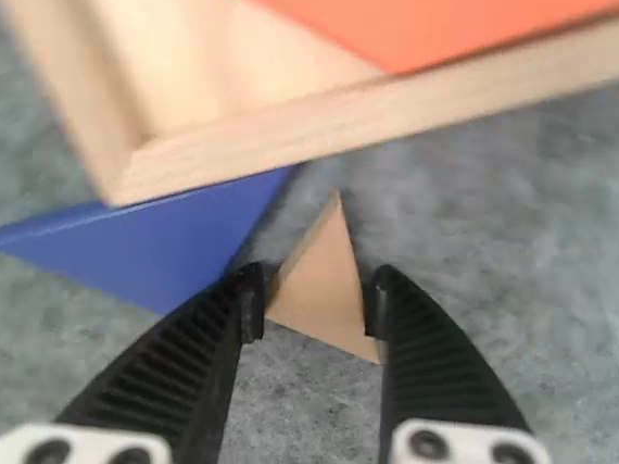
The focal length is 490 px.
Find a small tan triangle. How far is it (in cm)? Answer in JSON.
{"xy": [321, 285], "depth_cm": 11.9}
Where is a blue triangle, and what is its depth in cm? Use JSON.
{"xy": [147, 250], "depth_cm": 11.3}
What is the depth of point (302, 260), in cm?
11.7
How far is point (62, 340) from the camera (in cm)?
13.1
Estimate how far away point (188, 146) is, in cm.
10.2
